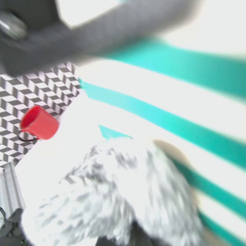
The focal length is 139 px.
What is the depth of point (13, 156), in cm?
52.0
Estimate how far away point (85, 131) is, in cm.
42.8
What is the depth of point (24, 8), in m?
0.05
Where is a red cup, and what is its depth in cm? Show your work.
Pixel: (39, 124)
Endpoints: (23, 116), (49, 139)
Size in the image = √((49 - 23)² + (139 - 116)²) = 35 px
True size ≈ 11.4 cm
Distance from the camera = focal length · true size / size in the image = 139 · 11.4 / 35 = 45.3 cm
